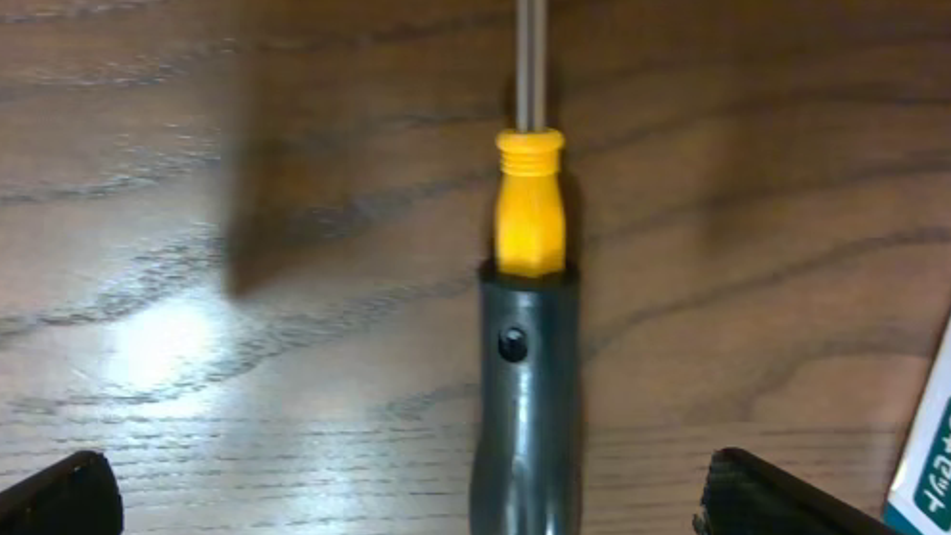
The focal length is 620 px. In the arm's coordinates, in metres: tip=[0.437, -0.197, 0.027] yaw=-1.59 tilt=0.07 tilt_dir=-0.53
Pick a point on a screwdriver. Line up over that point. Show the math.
Screwdriver: pixel (526, 465)
Spot straight below the gripper: (392, 379)
Error right in the image ≈ 0.025 m
Error up in the image ≈ -0.008 m
Image right, in the arm's axes = (cos(yaw), sin(yaw)) = (cos(-1.59), sin(-1.59)) = (-0.019, -1.000)
Image up, in the arm's axes = (-sin(yaw), cos(yaw)) = (1.000, -0.019)
Move = error right × image right + error up × image up = 0.025 × (-0.019, -1.000) + (-0.008) × (1.000, -0.019) = (-0.008, -0.025) m
Target = tip + move = (0.437, -0.197) + (-0.008, -0.025) = (0.429, -0.222) m
Distance to move = √((-0.008)² + (-0.025)²) = 0.026 m
Already lined up (within 0.02 m)? 0.026 ≥ 0.02, so no
